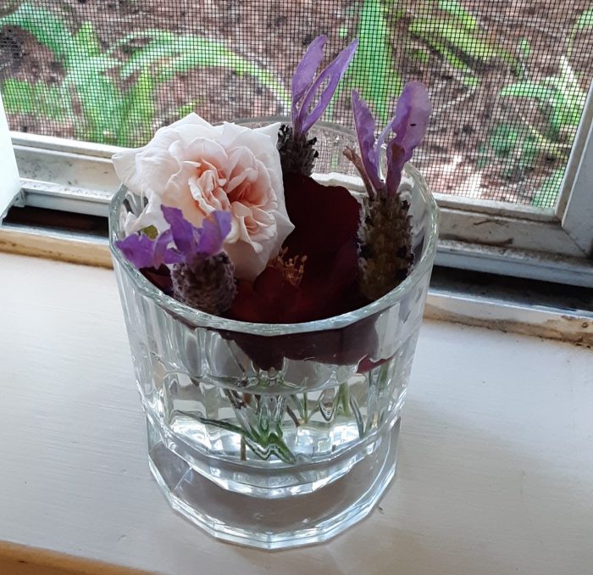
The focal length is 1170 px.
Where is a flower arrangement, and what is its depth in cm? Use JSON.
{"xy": [274, 308], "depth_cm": 28.3}
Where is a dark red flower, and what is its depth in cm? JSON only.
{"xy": [308, 282], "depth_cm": 29.8}
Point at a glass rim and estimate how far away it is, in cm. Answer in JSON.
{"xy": [282, 327], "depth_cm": 27.2}
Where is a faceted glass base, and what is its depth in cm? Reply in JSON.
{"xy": [275, 509], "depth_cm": 33.2}
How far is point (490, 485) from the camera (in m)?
0.34
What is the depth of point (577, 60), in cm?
36.7
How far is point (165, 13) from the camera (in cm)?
38.4
